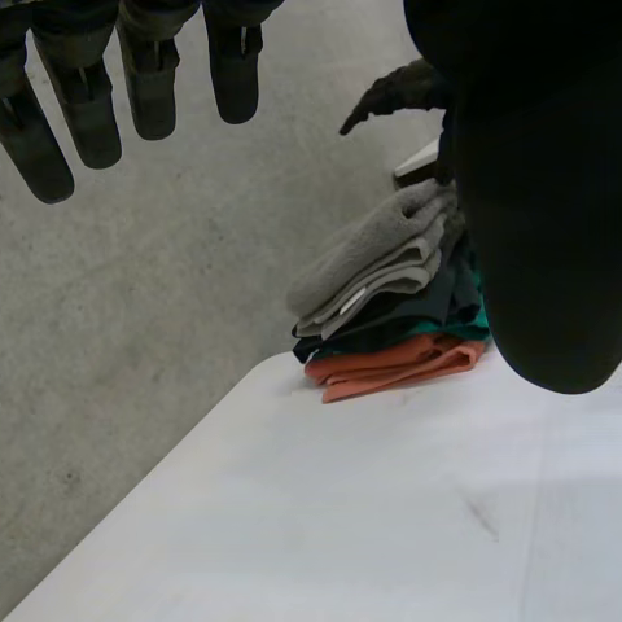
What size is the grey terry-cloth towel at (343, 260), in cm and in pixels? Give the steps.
True size ≈ 23.1 cm
Opposite edges: (287, 303), (442, 186)
Size in pixels = √((442 - 287)² + (303 - 186)²) = 194 px
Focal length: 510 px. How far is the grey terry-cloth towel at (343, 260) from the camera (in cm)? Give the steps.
Distance from the camera = focal length · true size / size in pixels = 510 · 23.1 / 194 = 60.7 cm
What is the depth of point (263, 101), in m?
1.23
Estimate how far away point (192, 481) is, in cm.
66.0
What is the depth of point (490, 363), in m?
0.56
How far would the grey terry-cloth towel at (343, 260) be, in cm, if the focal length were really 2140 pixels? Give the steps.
Distance from the camera = focal length · true size / size in pixels = 2140 · 23.1 / 194 = 254.8 cm
